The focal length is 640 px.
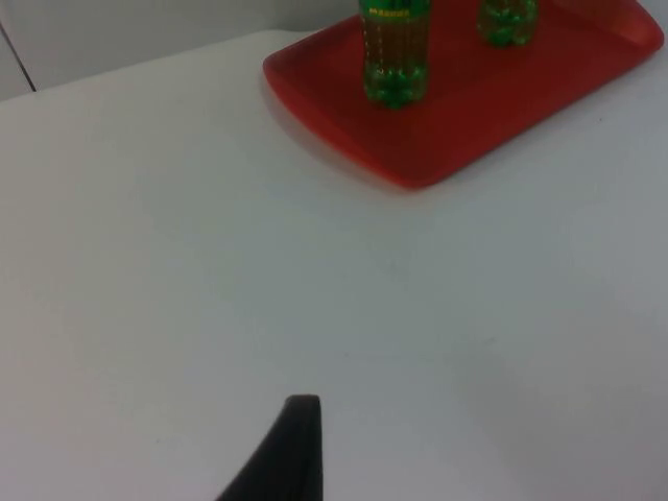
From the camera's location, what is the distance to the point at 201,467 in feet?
1.350

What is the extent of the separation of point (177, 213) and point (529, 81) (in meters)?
0.369

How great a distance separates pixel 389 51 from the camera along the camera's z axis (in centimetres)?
58.8

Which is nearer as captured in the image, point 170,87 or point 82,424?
point 82,424

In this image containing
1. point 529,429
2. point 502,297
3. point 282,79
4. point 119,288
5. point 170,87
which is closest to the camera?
point 529,429

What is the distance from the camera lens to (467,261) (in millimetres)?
505

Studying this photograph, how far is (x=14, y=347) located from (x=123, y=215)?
0.473 feet

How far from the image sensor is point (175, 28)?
710mm

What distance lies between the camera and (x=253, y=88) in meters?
0.680

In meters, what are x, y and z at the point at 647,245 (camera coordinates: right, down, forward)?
(0.241, -0.012, 0.503)

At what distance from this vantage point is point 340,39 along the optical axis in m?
0.716

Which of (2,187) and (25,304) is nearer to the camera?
(25,304)

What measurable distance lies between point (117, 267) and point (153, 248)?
33 millimetres

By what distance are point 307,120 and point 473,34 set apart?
0.784 feet

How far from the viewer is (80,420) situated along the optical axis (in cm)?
44.0

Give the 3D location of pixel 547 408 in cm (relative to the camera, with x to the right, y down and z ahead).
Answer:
(13.6, 9.6, 42.0)

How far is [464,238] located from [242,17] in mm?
392

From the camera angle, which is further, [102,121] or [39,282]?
[102,121]

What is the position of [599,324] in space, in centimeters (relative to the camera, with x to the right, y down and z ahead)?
(18.6, 4.4, 45.9)

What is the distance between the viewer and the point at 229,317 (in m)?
0.487

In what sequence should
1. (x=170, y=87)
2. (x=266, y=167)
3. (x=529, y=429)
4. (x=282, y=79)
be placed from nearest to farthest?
1. (x=529, y=429)
2. (x=266, y=167)
3. (x=282, y=79)
4. (x=170, y=87)

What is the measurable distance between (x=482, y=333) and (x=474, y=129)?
228 millimetres

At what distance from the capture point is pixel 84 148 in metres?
0.633
